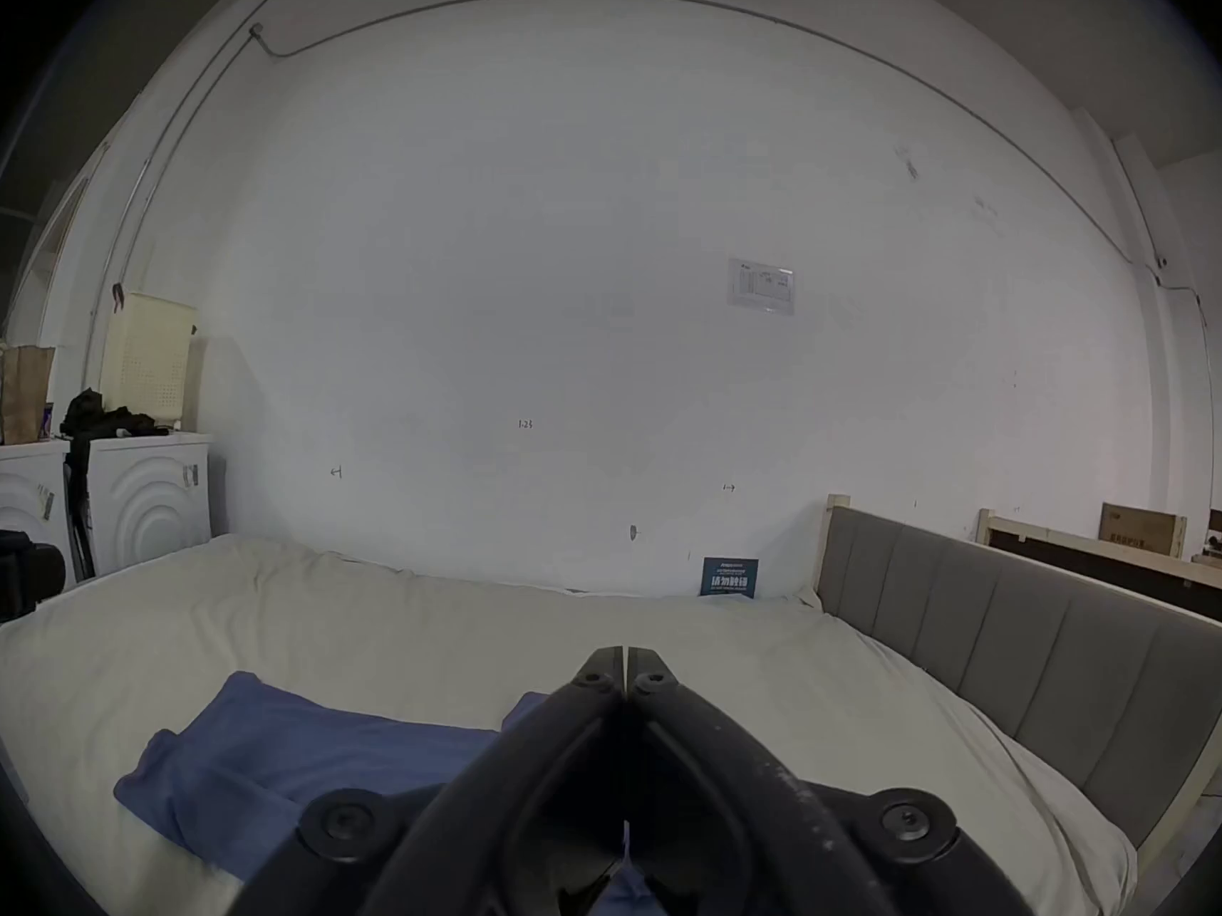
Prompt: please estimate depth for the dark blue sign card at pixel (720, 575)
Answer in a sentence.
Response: It's about 46.6 in away.

